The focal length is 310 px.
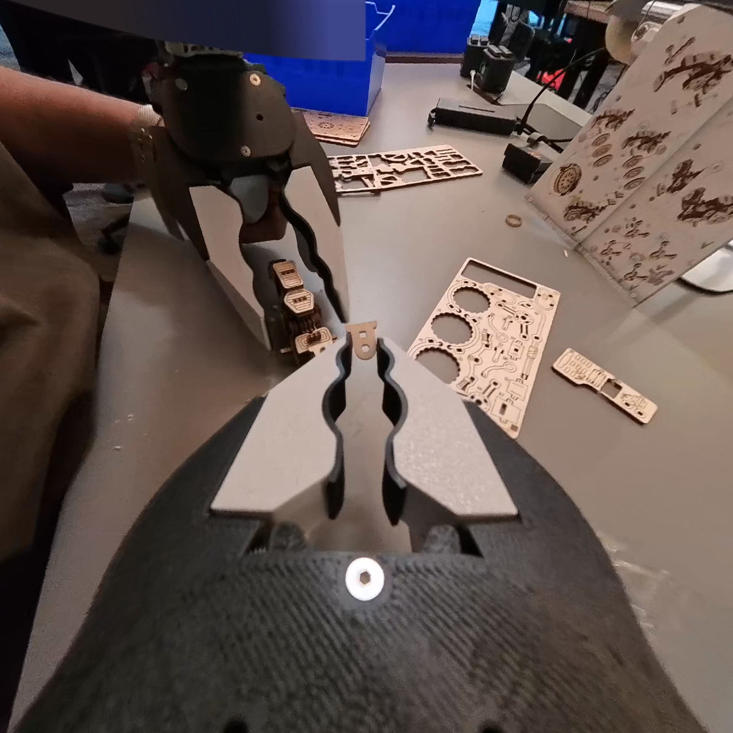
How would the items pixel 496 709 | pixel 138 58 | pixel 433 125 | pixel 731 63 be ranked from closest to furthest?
pixel 496 709
pixel 731 63
pixel 433 125
pixel 138 58

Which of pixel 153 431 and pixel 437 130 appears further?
pixel 437 130

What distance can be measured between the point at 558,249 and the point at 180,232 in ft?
1.252

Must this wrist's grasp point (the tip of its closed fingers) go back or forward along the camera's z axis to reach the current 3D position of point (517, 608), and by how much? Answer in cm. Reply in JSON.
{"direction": "back", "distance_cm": 10.6}

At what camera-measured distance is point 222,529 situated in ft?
0.198

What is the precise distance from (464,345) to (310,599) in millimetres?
218

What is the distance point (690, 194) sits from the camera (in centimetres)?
25.0

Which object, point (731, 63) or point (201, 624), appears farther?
point (731, 63)

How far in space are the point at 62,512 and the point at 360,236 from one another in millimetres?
303

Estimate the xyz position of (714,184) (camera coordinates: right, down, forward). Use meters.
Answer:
(0.269, -0.140, 0.238)

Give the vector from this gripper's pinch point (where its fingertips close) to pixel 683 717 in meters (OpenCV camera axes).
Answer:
(0.042, 0.061, -0.112)

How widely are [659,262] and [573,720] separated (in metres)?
0.349

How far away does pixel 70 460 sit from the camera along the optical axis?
17.5 centimetres

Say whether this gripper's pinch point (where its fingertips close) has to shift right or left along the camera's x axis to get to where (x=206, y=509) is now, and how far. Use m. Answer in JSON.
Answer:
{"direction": "left", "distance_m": 0.033}

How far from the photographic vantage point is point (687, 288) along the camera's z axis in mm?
301

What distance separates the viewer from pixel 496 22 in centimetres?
237.7

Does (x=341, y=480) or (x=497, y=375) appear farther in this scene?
(x=497, y=375)

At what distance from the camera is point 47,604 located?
0.140 meters

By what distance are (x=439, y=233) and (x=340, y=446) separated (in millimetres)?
310

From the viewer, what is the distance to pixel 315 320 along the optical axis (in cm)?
20.6

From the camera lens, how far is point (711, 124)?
0.788ft

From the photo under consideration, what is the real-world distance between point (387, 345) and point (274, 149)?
0.151 metres

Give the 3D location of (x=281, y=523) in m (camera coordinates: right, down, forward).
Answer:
(-0.017, 0.032, 0.062)

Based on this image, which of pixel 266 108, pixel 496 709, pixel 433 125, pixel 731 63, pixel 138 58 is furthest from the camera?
pixel 138 58

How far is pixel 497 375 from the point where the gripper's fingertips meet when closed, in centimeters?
12.2

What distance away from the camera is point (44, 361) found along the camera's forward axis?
17.1 centimetres

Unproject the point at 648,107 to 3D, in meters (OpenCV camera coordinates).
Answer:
(0.242, -0.222, 0.263)
